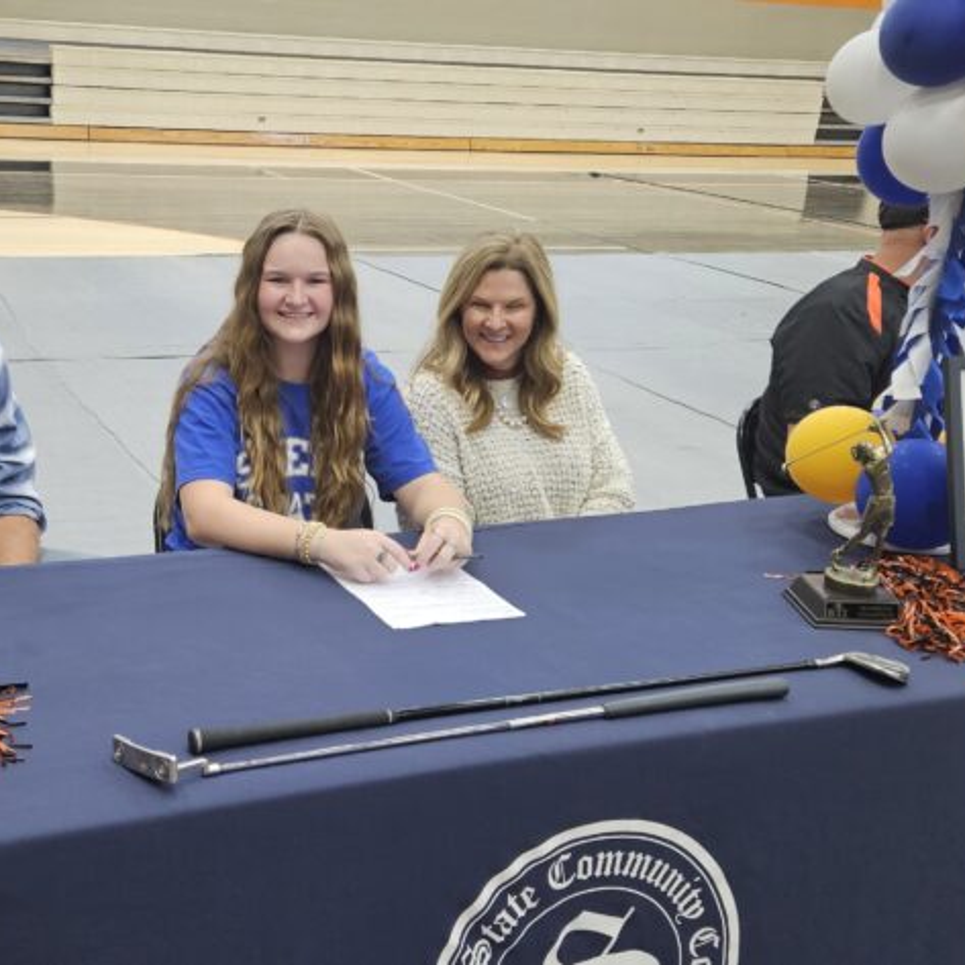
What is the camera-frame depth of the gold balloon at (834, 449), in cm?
235.7
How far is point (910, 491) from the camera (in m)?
2.230
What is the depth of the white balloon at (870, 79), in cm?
252.3
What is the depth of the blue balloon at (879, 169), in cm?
271.9
